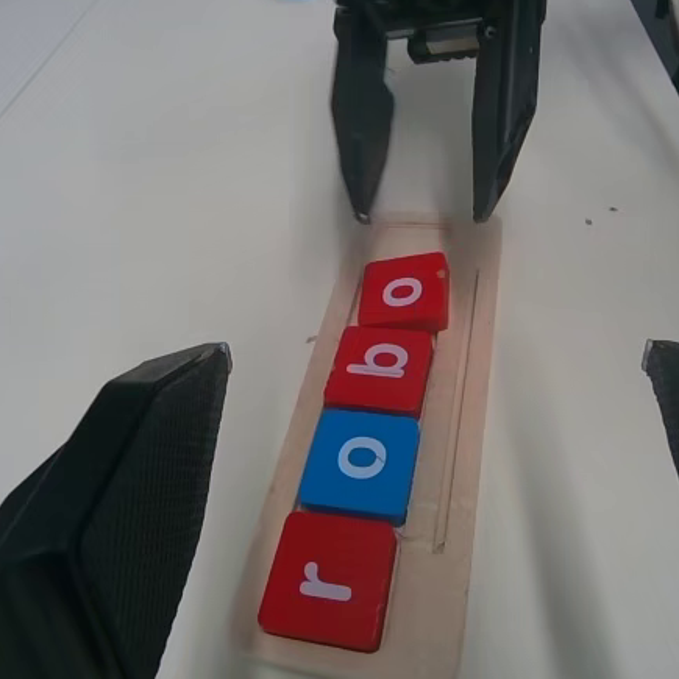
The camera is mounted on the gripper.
Question: Distance of the red letter block seen at x=405, y=289 relative to the blue block seen at x=362, y=453?
a. 0.124 m b. 0.064 m
Answer: b

Question: How much is the width of the blue block seen at x=362, y=453?
a. 0.020 m b. 0.030 m
Answer: b

Question: Does the width of the red letter block seen at x=405, y=289 exceed 0.07 m?
a. Yes b. No
Answer: b

Question: I want to know how far the blue block seen at x=362, y=453 is from the camera.
a. 0.094 m b. 0.630 m c. 0.177 m d. 0.334 m
Answer: c

